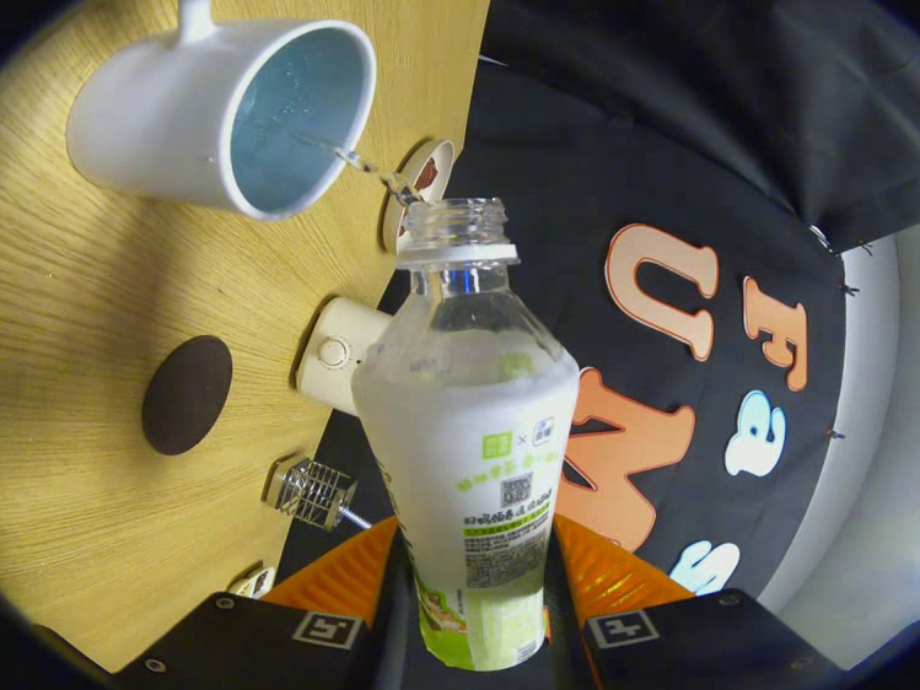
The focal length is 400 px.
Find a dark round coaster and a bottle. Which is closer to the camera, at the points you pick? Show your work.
Dark round coaster: pixel (188, 391), depth ≈ 23.4 cm
Bottle: pixel (466, 375), depth ≈ 8.4 cm
Depths: 8.4 < 23.4
Closer to the camera: bottle
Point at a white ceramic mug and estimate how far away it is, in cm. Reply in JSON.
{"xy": [209, 111], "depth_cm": 6.4}
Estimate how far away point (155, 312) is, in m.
0.177
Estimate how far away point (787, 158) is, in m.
0.788
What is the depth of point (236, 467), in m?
0.348
